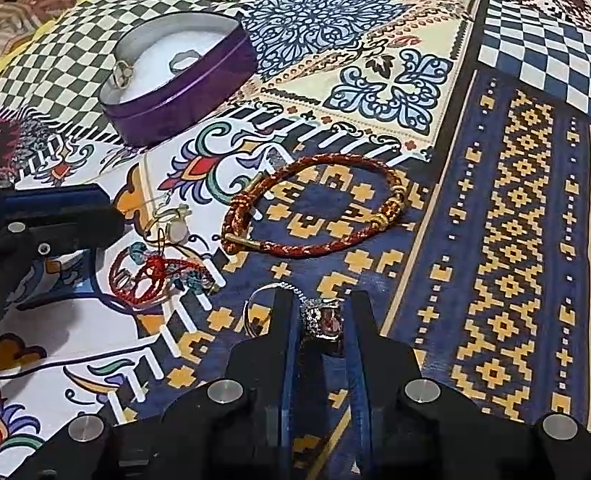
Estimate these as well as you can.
Of point <299, 218> and the dark red stone at <325, 324>, nearest the camera position is the dark red stone at <325, 324>.
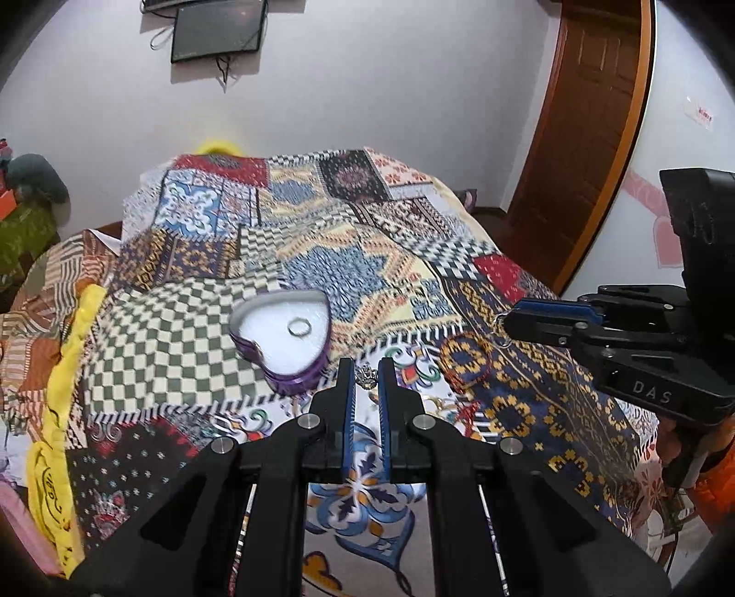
Of the patchwork bedspread at <321, 256> and the wooden door at <584, 160>, nearest the camera position is the patchwork bedspread.
